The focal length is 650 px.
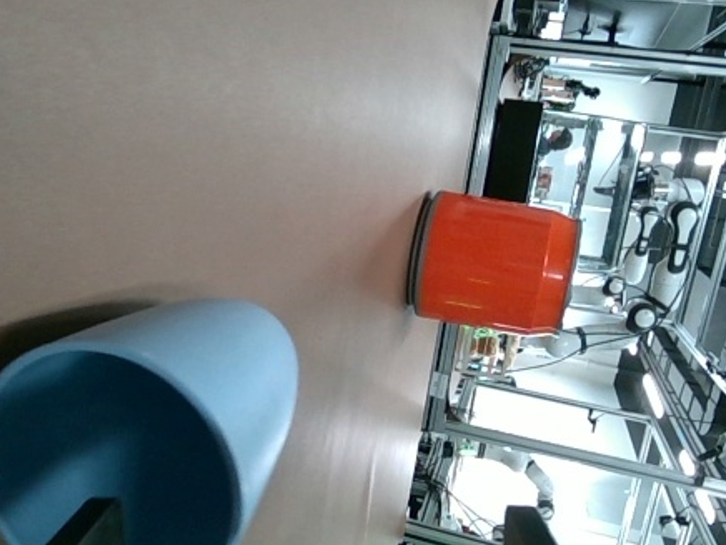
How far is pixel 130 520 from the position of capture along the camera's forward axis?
19.3 centimetres

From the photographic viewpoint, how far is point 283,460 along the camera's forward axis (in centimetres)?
45.8

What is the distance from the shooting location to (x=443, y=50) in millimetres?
802

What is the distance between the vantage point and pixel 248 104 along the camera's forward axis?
0.31m

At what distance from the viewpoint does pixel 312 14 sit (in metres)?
0.36

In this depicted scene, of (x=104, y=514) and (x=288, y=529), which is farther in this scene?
(x=288, y=529)

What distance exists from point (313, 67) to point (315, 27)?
2.2 cm

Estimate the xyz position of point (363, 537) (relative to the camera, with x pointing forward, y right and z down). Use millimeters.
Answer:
(865, 1, 361)

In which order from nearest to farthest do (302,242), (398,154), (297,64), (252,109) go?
(252,109) < (297,64) < (302,242) < (398,154)

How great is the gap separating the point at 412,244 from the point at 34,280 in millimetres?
664

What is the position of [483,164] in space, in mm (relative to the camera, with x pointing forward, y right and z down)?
(1798, 333, -298)

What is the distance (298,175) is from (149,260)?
16.0 centimetres

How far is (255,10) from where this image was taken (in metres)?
0.30

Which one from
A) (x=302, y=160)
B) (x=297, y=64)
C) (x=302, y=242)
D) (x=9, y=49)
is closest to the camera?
(x=9, y=49)

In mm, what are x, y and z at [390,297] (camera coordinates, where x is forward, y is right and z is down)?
(753, 32, 29)

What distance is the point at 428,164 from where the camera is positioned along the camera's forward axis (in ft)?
2.77

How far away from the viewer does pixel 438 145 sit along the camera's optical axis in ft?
2.92

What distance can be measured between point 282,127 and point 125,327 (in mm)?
193

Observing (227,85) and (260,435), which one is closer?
(260,435)

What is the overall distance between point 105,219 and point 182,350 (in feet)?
0.21

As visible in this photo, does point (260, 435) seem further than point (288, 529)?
No

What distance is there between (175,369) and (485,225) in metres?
0.69

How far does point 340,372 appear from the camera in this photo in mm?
575
